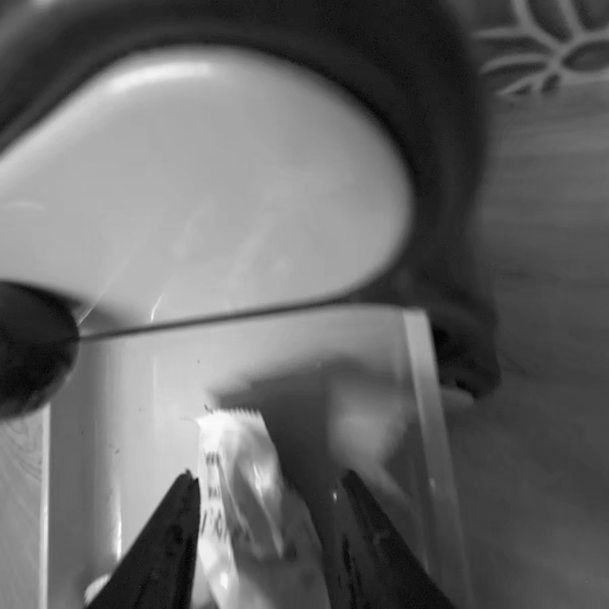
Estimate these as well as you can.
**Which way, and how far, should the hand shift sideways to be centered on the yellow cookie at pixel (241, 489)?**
left: 8 mm

